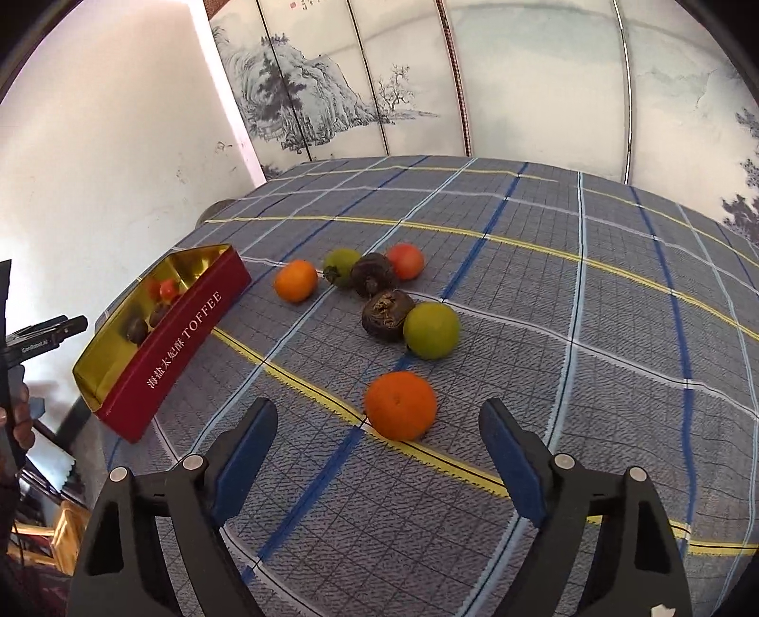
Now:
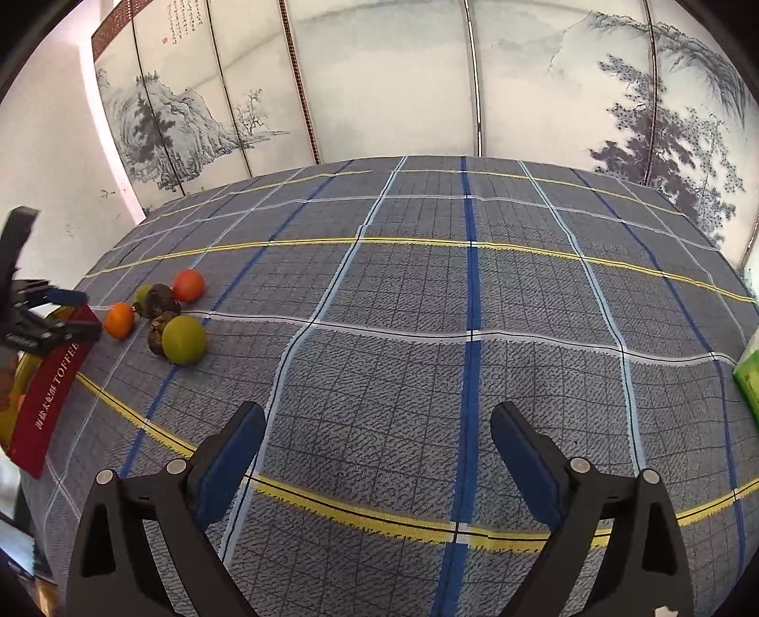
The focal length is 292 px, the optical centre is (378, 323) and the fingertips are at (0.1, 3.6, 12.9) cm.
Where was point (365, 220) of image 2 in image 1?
[578, 238]
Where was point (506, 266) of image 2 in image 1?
[696, 321]
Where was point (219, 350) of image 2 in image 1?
[471, 350]
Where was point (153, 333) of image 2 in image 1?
[379, 312]
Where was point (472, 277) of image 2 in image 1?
[678, 326]
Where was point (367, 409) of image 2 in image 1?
[641, 434]
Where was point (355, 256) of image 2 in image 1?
[586, 277]
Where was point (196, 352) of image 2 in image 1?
[452, 348]
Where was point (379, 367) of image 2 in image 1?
[634, 401]
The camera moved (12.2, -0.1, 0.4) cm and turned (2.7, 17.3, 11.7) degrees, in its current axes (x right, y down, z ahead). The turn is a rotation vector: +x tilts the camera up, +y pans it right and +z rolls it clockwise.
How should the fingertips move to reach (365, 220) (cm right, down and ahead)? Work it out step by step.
In image 1: (578, 238)
Lens distortion: too large to triangulate
Depth by eye ≈ 29.4 cm
Right of the camera ≈ -1.4 cm
Down from the camera ≈ -10.8 cm
Offset = (right, down, depth) − fingertips = (-1.4, -10.8, 29.4) − (0.1, 3.6, 12.9) = (-1.5, -14.4, 16.5) cm
Between the fingers? no
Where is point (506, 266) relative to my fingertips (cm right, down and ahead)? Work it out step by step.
In image 1: (696, 321)
Lens distortion: too large to triangulate
Depth by eye ≈ 21.1 cm
Right of the camera ≈ 10.1 cm
Down from the camera ≈ -4.5 cm
Offset = (right, down, depth) − fingertips = (10.1, -4.5, 21.1) − (0.1, 3.6, 12.9) = (10.0, -8.1, 8.2) cm
Between the fingers? no
